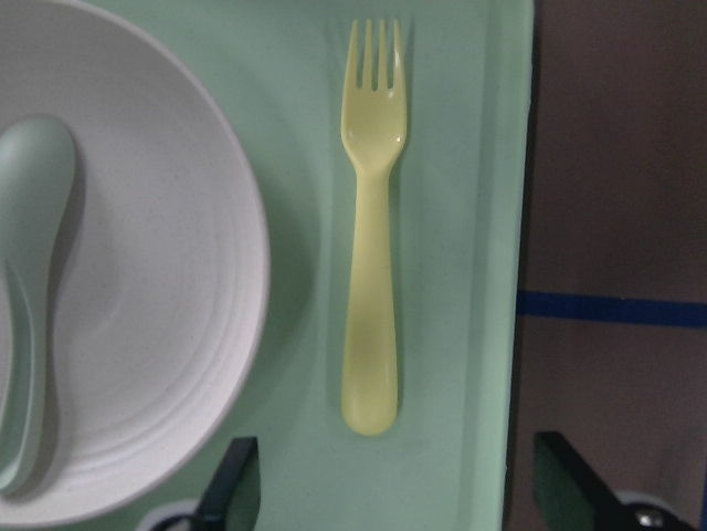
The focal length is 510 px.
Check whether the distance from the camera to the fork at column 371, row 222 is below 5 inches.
no
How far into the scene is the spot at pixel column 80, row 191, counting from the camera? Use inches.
around 8.3 inches
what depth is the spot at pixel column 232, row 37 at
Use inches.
around 8.3 inches
